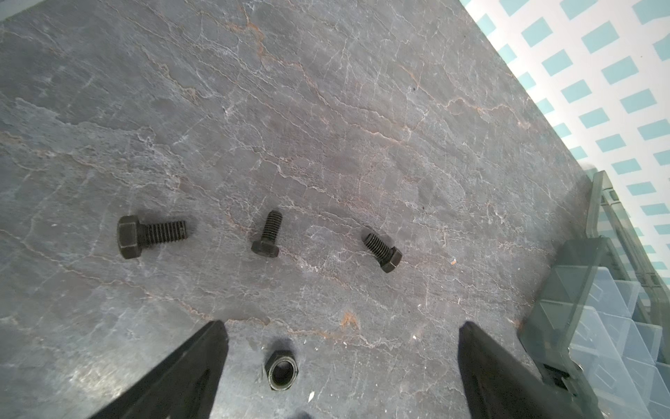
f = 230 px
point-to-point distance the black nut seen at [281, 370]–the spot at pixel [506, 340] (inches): 10.6
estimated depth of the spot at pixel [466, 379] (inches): 3.3
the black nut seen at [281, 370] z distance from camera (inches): 6.8
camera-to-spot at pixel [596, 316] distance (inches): 10.3
